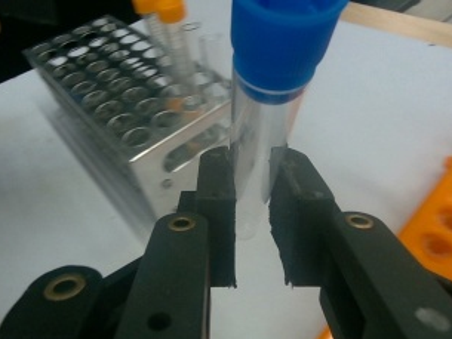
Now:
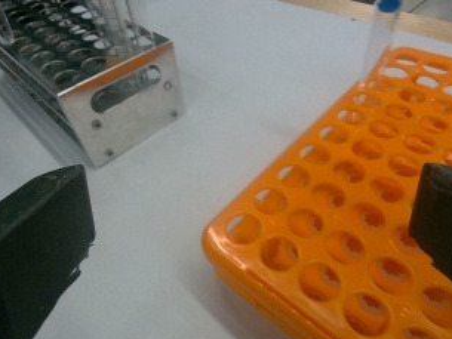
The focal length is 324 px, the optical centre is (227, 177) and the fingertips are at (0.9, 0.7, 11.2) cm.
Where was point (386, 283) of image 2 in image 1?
out of view
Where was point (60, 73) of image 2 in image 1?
[129, 131]
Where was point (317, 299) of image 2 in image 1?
out of view
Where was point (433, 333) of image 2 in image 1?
out of view
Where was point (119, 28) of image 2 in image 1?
[188, 73]
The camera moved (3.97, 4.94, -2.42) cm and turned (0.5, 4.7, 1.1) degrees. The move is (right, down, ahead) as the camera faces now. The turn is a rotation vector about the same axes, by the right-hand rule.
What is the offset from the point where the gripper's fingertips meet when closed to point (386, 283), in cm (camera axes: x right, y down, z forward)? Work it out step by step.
Match in image 1: out of view, so can't triangulate
Estimated depth ≈ 14.3 cm
Right of the camera = (x - centre x) × depth / focal length = (386 - 227) × 14.3 / 324 = 7.0 cm
Down from the camera = (y - centre y) × depth / focal length = (283 - 177) × 14.3 / 324 = 4.7 cm
Offset = (right, down, depth) - fingertips = (7.0, 4.7, 14.3) - (0.9, 0.7, 11.2) = (6.1, 4.0, 3.1) cm
Is that point where the fingertips would close? no
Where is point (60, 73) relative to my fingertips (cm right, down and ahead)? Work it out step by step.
Match in image 1: (129, 131)
Lens distortion: small
Without the rotation = (129, 131) rotated by (-0.5, -4.7, -1.1) degrees = (98, 135)
Parallax in y = 135 - 73 = 62 px
Pixels from centre = 135 - 177 = -42 px
Depth = (focal length × move down - pixels from centre × move ahead) / parallax = (324 × 4.94 - (-42) × (-2.42)) / 62 = (1600.56 - 101.64) / 62 = 1498.92 / 62 = 24.2 cm
Right of the camera ≈ -12.7 cm
Down from the camera ≈ -7.9 cm
Offset = (right, down, depth) - fingertips = (-12.7, -7.9, 24.2) - (0.9, 0.7, 11.2) = (-13.6, -8.6, 13.0) cm
Is that point where the fingertips would close? no
